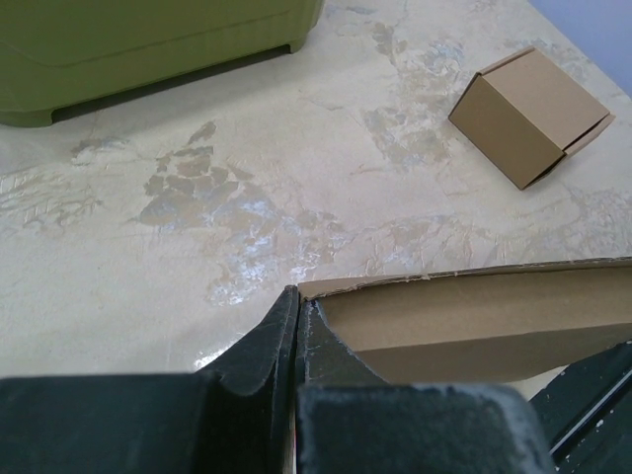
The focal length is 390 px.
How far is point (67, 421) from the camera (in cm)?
3.1
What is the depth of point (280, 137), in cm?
35.9
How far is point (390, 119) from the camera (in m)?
0.399
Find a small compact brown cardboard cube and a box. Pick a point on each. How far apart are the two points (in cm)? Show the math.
Small compact brown cardboard cube: pixel (527, 116), depth ≈ 35.2 cm
Box: pixel (501, 323), depth ≈ 16.8 cm
Difference in the image plane ≈ 18.8 cm
Depth difference = 35.2 - 16.8 = 18.4 cm
Distance = √(difference in the image plane² + depth difference²) = √(18.8² + 18.4²) = 26.3 cm
